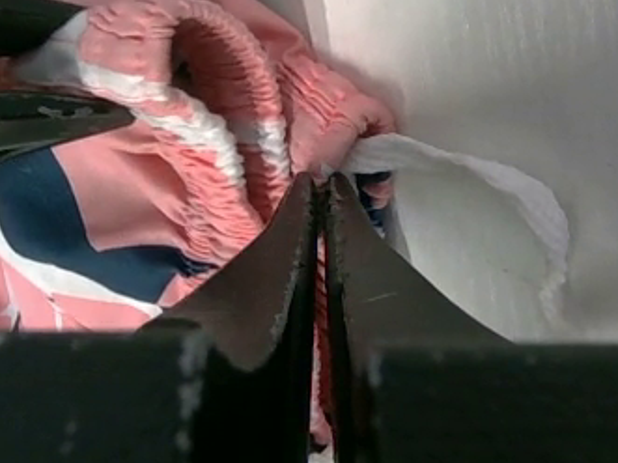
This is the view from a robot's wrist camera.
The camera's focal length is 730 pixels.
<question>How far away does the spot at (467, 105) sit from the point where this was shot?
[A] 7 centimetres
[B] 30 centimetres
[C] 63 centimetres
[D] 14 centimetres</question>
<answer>[D]</answer>
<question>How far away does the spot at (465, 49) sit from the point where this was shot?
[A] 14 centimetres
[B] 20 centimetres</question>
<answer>[A]</answer>
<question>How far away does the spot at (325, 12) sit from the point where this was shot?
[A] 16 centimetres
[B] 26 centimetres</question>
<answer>[A]</answer>
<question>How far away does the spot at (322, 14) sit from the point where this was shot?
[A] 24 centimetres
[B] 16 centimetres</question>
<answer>[B]</answer>
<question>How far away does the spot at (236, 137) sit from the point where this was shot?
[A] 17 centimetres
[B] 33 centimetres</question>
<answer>[A]</answer>
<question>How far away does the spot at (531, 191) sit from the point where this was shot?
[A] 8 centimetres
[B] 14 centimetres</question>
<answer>[B]</answer>
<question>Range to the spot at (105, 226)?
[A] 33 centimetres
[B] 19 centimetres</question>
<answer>[B]</answer>
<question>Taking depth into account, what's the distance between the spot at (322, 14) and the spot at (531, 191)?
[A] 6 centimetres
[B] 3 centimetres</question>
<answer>[A]</answer>
